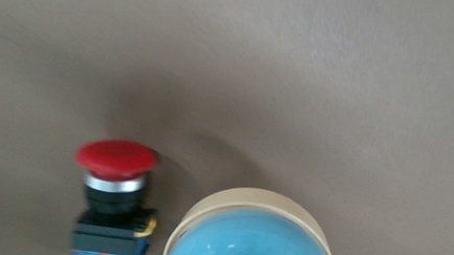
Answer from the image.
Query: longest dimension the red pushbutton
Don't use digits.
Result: Four centimetres
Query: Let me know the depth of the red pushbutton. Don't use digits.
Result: Twenty centimetres
